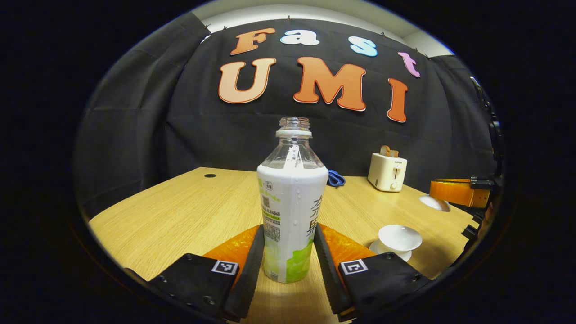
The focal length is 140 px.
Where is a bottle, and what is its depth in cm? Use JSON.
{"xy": [293, 172], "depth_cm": 8.8}
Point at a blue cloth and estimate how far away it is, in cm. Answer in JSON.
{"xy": [336, 180], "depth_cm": 52.8}
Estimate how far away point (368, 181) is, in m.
0.62
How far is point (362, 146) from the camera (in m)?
0.63
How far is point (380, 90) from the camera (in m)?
0.52
